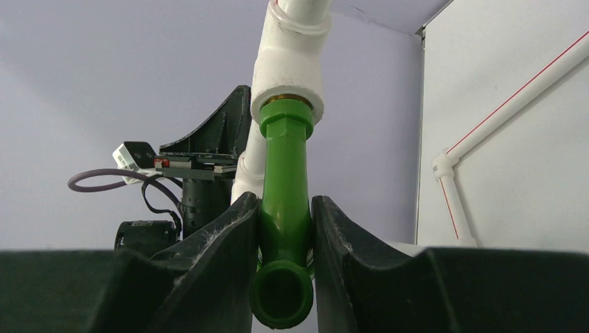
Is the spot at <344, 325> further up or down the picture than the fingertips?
down

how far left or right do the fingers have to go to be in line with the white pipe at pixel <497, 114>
right: 31.0cm

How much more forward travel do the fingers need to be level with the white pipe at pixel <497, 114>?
26.3cm

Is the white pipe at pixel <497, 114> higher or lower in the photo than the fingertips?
higher

